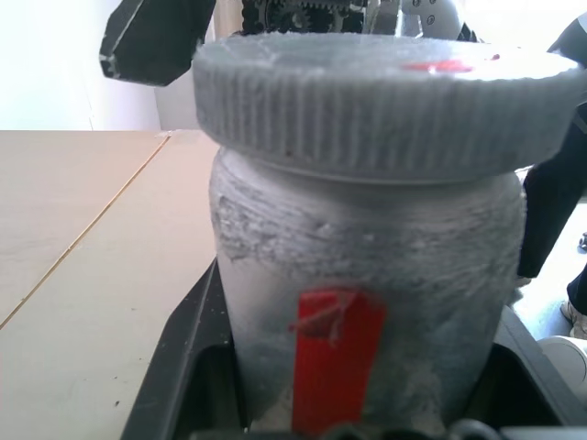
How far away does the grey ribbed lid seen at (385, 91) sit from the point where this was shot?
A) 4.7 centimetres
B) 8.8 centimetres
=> A
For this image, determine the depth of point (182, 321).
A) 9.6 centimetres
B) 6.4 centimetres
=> B
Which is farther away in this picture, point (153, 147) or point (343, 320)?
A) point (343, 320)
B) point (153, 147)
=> B
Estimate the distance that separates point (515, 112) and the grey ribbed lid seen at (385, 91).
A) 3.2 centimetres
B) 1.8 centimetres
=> B
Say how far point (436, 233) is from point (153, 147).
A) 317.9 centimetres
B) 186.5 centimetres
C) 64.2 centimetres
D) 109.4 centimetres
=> C
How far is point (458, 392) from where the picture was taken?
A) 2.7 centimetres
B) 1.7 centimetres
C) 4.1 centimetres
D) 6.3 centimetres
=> D
